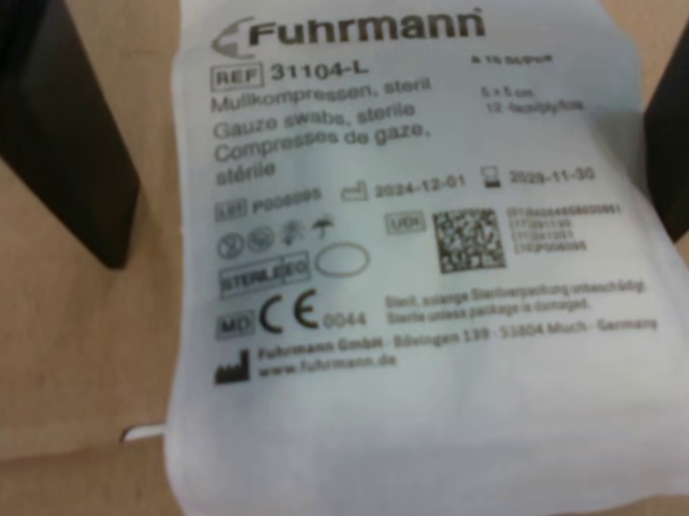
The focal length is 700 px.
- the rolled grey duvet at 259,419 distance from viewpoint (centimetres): Rolled grey duvet not visible.
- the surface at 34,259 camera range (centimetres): 11.0
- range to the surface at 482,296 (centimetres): 9.8
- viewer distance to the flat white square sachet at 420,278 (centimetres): 9.8
